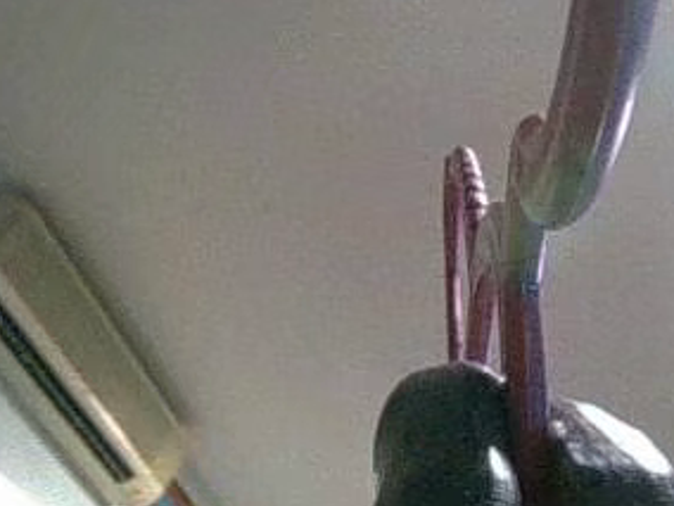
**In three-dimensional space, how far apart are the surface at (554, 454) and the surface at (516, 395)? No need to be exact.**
1 cm

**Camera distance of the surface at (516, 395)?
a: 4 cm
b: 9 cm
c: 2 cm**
b

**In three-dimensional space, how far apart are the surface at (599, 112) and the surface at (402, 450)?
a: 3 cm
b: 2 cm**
a

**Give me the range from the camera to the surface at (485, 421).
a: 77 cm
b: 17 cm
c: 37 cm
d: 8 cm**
d

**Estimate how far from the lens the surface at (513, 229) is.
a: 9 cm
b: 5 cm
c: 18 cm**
a

